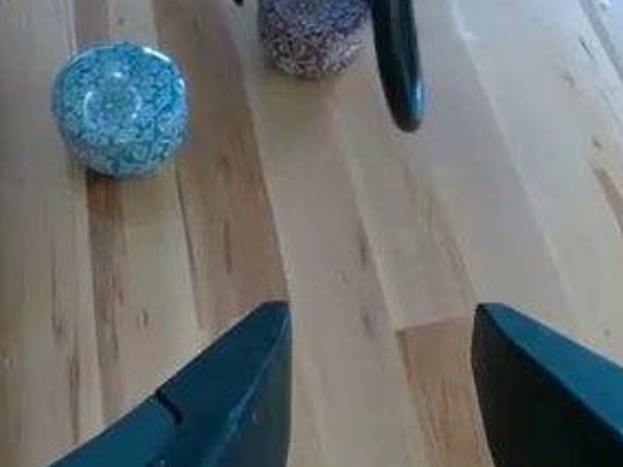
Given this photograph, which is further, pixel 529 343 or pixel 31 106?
pixel 31 106

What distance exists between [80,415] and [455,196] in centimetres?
20.9

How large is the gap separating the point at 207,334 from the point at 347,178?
0.110 m

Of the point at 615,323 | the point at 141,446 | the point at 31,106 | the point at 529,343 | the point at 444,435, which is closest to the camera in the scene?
the point at 141,446

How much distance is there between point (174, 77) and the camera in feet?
1.118

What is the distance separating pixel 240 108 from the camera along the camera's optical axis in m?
0.385

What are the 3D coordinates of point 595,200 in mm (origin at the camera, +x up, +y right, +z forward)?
(18, 153, 378)

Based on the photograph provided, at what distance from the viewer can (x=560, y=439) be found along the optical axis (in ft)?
0.251

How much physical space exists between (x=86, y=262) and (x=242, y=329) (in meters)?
0.260

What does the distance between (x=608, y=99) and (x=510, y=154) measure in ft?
0.262

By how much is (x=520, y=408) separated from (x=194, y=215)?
28.0 cm

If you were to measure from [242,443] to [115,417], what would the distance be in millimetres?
253

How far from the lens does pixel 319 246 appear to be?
1.150 ft

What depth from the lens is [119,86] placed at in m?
0.332

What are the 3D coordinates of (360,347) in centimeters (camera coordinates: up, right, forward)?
(-5.2, 2.3, 32.8)

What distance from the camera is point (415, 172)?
14.79 inches

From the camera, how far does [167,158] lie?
0.365 m

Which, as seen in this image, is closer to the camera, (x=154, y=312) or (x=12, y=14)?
(x=154, y=312)

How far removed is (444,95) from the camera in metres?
0.403

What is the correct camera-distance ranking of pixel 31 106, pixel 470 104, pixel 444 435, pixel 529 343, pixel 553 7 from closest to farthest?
pixel 529 343
pixel 444 435
pixel 31 106
pixel 470 104
pixel 553 7

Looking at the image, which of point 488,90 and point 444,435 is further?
point 488,90

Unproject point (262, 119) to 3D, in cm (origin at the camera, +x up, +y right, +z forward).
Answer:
(6.2, -2.6, 38.3)

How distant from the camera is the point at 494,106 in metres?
0.402
